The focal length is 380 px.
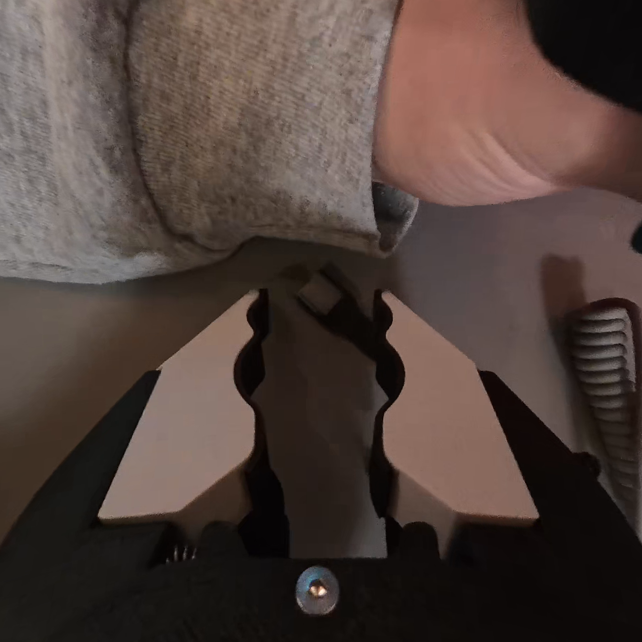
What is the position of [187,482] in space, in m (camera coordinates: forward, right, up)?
(0.068, -0.024, -0.029)

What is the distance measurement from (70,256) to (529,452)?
0.156 meters

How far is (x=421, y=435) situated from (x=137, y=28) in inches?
4.64

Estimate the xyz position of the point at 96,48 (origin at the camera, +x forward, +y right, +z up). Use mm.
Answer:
(95, -55, 67)

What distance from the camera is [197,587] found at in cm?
5.0

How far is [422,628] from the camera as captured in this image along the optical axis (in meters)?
0.046

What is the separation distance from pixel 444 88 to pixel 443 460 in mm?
68

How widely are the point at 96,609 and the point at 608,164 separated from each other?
0.094 meters

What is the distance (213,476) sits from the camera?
6.9 centimetres

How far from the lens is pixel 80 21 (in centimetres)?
9.2

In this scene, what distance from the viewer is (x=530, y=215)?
6.73 inches

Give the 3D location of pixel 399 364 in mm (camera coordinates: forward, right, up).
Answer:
(97, 20, -12)

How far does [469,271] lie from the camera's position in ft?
0.545

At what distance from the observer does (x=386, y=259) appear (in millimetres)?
167

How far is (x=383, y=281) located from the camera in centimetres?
16.5

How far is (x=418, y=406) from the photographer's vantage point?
83 mm

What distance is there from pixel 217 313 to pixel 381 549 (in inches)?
4.46

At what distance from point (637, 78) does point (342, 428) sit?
134 mm
